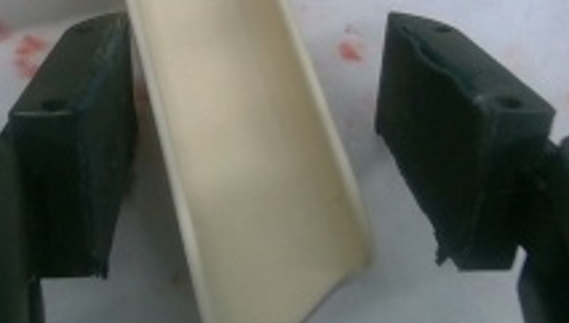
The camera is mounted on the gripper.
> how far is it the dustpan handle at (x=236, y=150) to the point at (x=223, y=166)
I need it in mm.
Close to 4 mm.
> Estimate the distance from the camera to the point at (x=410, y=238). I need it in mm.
Looks like 112 mm.
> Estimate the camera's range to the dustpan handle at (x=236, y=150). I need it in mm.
I'd say 108 mm.
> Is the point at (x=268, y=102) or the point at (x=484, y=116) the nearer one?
The point at (x=484, y=116) is nearer.
